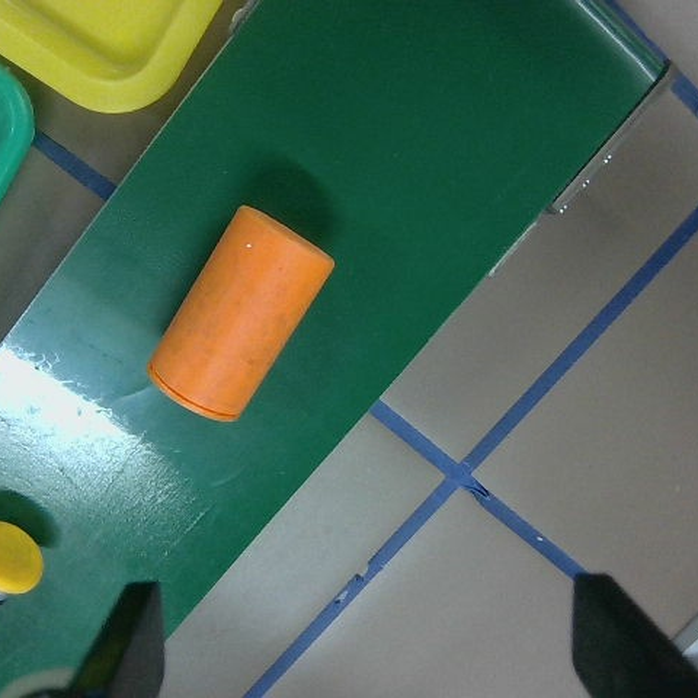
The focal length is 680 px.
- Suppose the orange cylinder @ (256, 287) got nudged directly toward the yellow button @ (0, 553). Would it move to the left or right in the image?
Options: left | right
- left
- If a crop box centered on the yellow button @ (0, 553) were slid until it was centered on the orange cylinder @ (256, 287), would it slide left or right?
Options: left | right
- right
